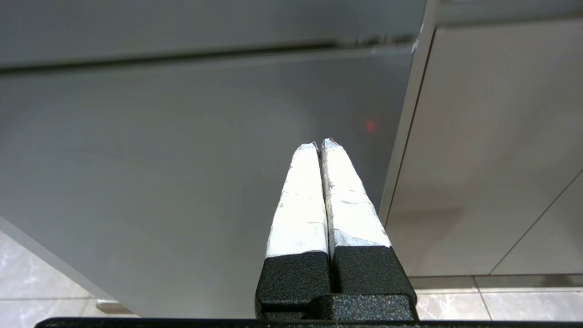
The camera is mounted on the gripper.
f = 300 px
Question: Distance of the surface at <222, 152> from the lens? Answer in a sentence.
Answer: The surface at <222, 152> appears at a camera distance of 0.331 metres.

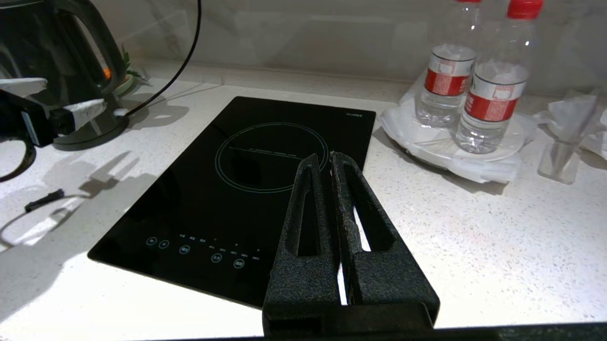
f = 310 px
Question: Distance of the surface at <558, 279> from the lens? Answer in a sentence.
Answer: The surface at <558, 279> appears at a camera distance of 0.340 metres.

